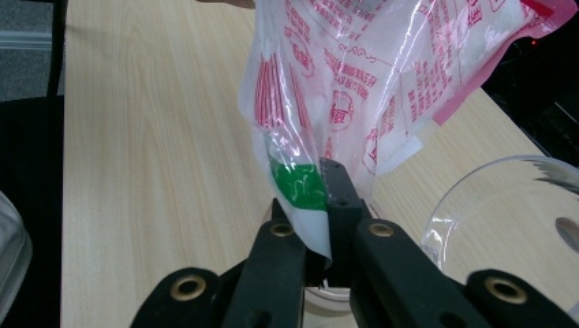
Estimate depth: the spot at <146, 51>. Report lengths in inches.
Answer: 13.7 inches.
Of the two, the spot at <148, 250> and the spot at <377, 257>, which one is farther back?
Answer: The spot at <148, 250>.
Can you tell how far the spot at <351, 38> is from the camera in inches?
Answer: 4.6 inches.
